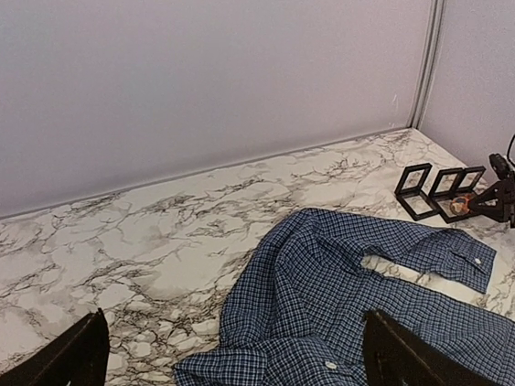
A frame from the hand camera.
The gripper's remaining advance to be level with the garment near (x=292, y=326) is 0.168 m.
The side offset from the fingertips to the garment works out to 0.071 m to the right.
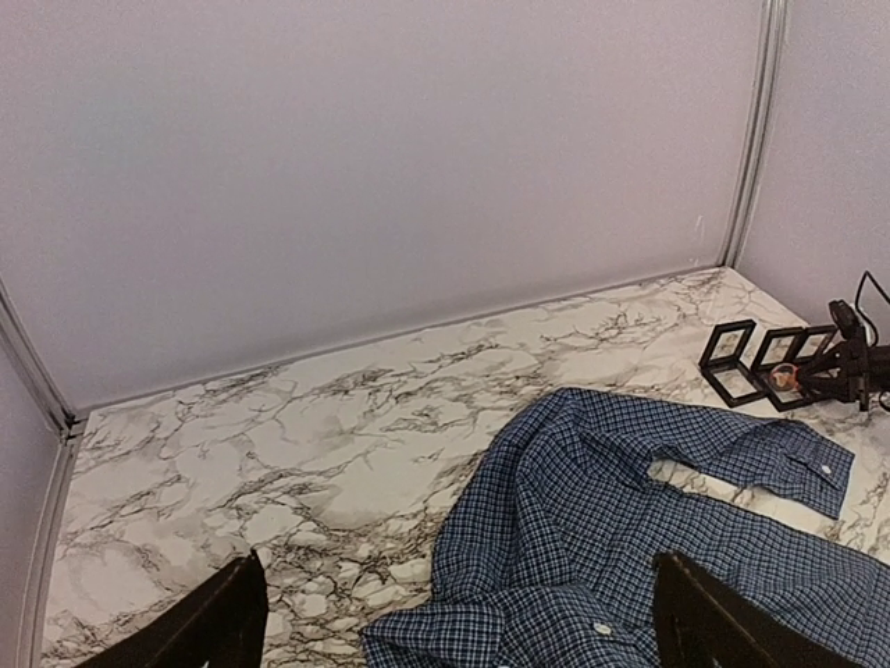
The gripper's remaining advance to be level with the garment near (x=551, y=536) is 0.195 m.
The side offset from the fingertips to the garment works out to 0.077 m to the right.
